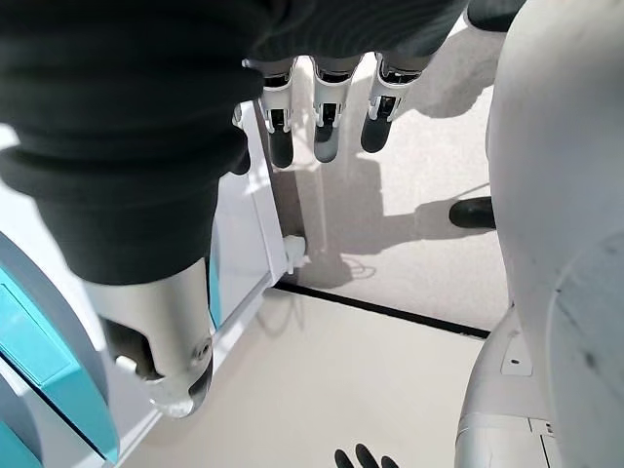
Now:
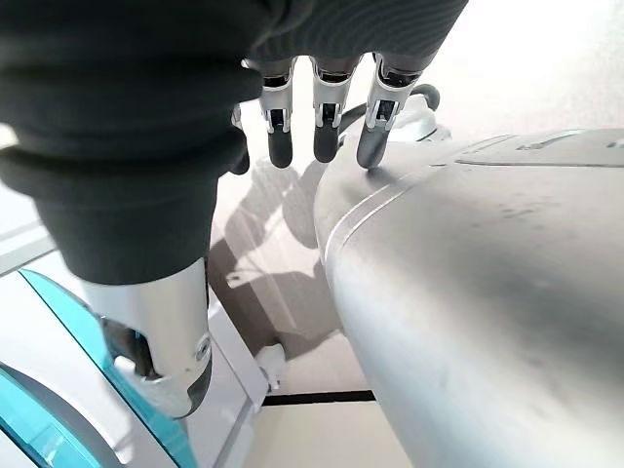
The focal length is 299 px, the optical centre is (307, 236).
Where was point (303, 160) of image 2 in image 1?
hidden
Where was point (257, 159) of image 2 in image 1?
hidden
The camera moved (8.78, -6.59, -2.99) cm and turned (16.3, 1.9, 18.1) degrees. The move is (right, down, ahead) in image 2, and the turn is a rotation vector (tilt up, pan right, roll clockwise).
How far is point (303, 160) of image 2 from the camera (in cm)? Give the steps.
Match in image 1: hidden, so can't triangulate
Depth by eye: about 70.9 cm
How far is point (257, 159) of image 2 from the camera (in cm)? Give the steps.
Match in image 1: hidden, so can't triangulate
Depth by eye: about 73.9 cm
